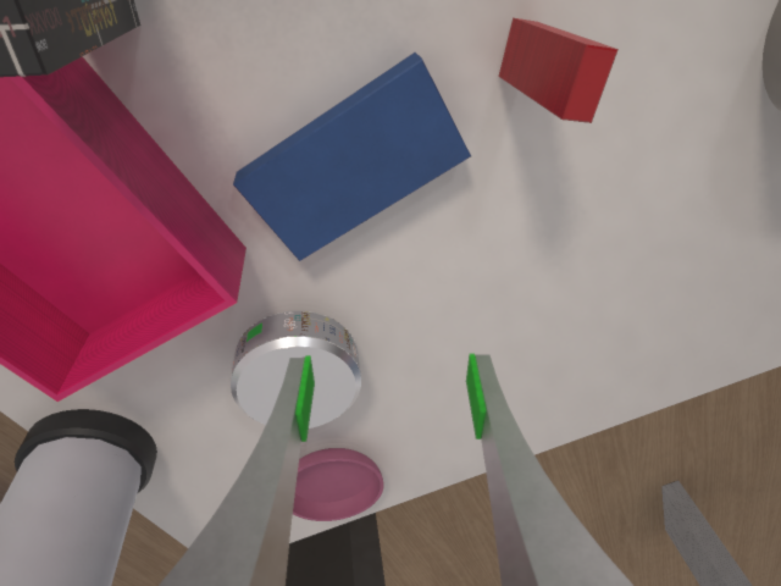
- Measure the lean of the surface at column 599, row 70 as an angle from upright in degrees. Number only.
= 90
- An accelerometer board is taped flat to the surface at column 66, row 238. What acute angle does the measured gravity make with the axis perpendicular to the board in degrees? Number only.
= 0
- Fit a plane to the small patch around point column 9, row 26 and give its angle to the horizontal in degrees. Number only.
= 0
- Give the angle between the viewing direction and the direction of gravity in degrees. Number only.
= 36
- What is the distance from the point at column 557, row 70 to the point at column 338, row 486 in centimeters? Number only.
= 37.4
